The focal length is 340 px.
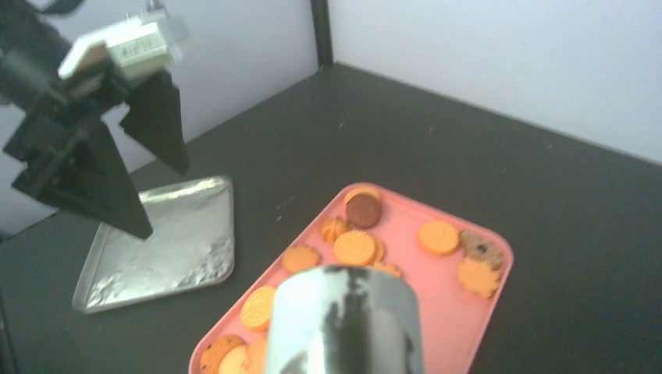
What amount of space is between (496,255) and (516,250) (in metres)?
0.034

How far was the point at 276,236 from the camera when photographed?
0.432 meters

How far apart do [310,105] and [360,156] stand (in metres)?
0.195

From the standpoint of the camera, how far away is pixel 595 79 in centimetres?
47.3

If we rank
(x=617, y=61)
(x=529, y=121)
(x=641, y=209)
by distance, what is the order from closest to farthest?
(x=641, y=209) < (x=617, y=61) < (x=529, y=121)

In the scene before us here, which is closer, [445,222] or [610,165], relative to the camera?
[445,222]

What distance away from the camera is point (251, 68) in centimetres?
72.6

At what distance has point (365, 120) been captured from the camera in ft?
1.995

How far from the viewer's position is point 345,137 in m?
0.573

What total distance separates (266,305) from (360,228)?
0.473 feet

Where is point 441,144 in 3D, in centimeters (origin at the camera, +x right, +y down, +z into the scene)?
(18.0, -6.9, 53.3)

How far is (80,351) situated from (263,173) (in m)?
0.308

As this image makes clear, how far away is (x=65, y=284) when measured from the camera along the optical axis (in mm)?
413

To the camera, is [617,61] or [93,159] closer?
[93,159]

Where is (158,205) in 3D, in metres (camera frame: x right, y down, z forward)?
(-0.249, 0.026, 0.497)

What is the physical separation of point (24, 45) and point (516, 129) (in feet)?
1.941

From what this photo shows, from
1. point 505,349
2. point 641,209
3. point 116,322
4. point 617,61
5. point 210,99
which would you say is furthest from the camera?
point 210,99

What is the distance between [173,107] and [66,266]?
11.88 inches

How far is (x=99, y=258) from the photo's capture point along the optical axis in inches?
17.12

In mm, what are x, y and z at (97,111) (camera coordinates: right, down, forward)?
(-161, -54, 234)

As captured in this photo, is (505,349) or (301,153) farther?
(301,153)

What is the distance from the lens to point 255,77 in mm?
741

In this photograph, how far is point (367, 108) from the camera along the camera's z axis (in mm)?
635
